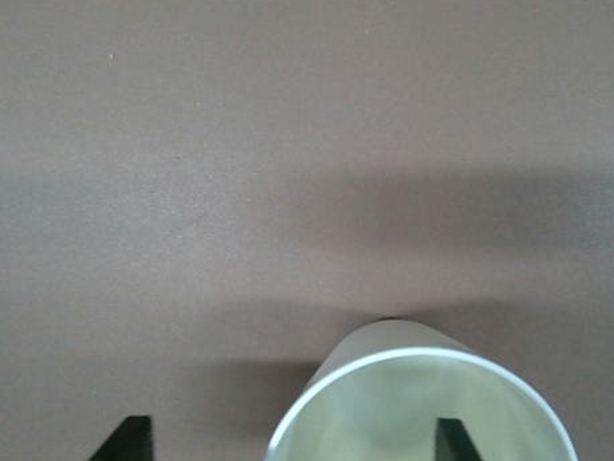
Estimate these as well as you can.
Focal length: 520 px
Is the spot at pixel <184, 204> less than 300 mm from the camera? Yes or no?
Yes.

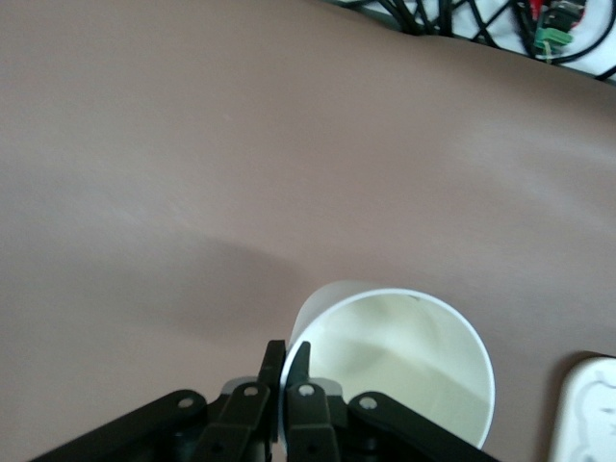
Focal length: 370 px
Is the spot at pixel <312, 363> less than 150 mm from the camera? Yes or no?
No.

